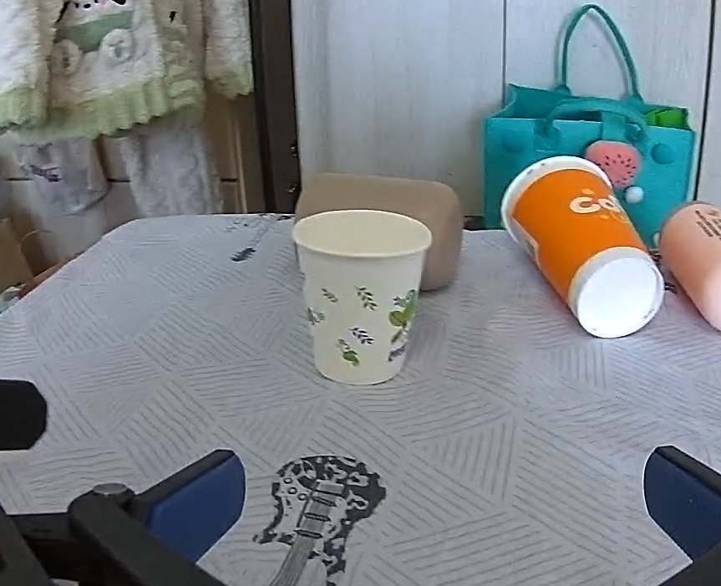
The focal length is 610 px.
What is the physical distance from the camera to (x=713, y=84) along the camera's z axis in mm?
877

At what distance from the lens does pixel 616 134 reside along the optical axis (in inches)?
30.10

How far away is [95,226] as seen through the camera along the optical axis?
1.383m

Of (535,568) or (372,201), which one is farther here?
(372,201)

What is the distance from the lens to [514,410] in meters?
0.301

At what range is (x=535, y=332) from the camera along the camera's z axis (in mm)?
373

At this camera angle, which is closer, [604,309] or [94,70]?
[604,309]

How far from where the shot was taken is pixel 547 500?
24.9 centimetres

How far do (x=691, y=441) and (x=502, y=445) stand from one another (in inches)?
3.83

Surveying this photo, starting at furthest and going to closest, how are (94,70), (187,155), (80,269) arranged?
1. (187,155)
2. (94,70)
3. (80,269)

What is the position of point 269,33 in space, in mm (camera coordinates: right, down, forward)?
(-197, -529, 1186)

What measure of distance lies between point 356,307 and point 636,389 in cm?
15.9

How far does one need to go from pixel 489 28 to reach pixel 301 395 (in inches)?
31.24

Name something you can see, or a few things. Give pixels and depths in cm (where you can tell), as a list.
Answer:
- teal bag [586, 134]: 77.0 cm
- tan box [440, 236]
- pink bottle [719, 267]: 34.3 cm
- orange cup [581, 246]: 36.2 cm

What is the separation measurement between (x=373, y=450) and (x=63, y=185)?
123.2cm

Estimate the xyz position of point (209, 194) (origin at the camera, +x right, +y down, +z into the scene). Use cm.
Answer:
(-28.7, -18.5, 114.1)

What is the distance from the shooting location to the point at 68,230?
4.579 ft

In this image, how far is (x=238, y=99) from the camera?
3.866 ft
